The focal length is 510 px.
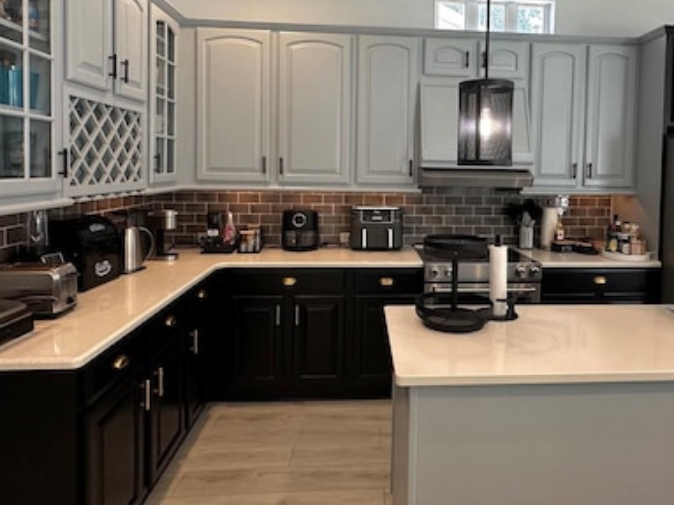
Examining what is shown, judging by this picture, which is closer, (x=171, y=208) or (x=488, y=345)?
(x=488, y=345)

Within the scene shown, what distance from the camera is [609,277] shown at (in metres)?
3.24

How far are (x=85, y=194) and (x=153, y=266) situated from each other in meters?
0.96

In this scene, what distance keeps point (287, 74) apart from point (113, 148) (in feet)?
4.34

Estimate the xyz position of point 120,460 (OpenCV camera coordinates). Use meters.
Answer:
(-0.79, 0.76, 2.18)

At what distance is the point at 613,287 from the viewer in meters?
3.24

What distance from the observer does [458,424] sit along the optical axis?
158 cm

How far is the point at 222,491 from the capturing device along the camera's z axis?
2666 mm

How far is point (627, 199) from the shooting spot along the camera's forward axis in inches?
141

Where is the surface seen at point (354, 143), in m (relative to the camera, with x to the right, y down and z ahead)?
(0.14, -0.76, 3.49)

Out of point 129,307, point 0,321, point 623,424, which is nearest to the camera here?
point 623,424

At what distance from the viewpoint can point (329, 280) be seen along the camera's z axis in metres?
3.33

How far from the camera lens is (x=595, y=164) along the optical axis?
135 inches

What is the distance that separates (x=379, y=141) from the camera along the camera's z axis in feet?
11.4

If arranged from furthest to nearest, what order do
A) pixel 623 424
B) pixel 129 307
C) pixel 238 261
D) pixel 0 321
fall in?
pixel 238 261 > pixel 129 307 > pixel 0 321 > pixel 623 424

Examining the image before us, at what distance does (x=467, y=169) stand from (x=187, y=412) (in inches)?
86.6

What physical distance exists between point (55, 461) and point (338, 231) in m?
2.36

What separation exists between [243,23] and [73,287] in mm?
2010

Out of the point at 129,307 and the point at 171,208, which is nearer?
the point at 129,307

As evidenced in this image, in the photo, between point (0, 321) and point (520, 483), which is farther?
point (0, 321)

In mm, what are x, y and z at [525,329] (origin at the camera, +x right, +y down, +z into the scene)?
(716, 286, 1898)

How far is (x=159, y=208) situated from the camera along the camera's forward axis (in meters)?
3.82

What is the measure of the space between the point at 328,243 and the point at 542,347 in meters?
2.32
